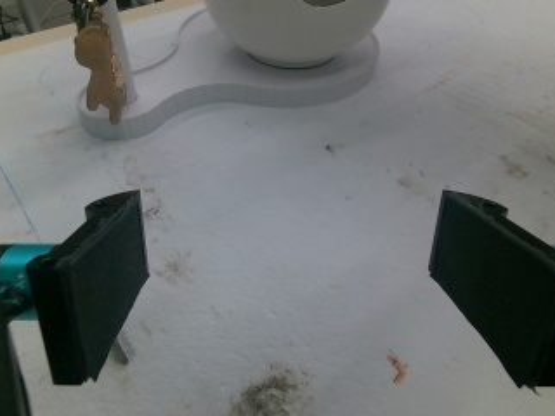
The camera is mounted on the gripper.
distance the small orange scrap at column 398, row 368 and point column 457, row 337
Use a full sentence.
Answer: As the crow flies, the small orange scrap at column 398, row 368 to point column 457, row 337 is 3.2 cm.
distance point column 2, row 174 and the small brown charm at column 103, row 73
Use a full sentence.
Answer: As the crow flies, point column 2, row 174 to the small brown charm at column 103, row 73 is 8.5 cm.
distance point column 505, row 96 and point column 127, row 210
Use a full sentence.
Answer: As the crow flies, point column 505, row 96 to point column 127, row 210 is 31.9 cm.
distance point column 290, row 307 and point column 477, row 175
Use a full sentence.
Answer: As the crow flies, point column 290, row 307 to point column 477, row 175 is 15.2 cm.
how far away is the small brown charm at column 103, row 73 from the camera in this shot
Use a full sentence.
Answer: Along the camera's viewing axis, the small brown charm at column 103, row 73 is 19.7 cm out.
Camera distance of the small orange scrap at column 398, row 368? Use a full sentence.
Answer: The range from the camera to the small orange scrap at column 398, row 368 is 15.6 cm.
